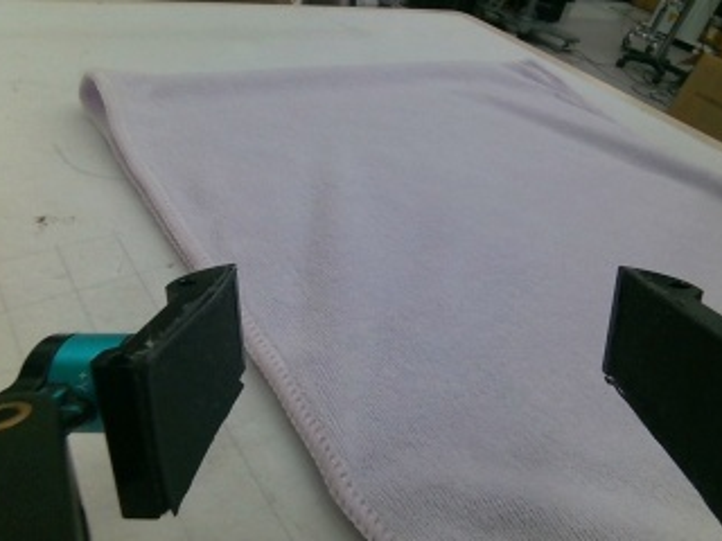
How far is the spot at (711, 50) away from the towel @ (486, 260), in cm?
Straight line: 284 centimetres.

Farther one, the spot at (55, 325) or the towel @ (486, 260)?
The towel @ (486, 260) lies farther out.

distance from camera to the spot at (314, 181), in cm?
24 centimetres.

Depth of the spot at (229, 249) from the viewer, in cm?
About 20 centimetres from the camera.

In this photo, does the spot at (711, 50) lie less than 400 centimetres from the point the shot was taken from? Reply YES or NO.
YES

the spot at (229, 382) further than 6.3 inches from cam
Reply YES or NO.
NO

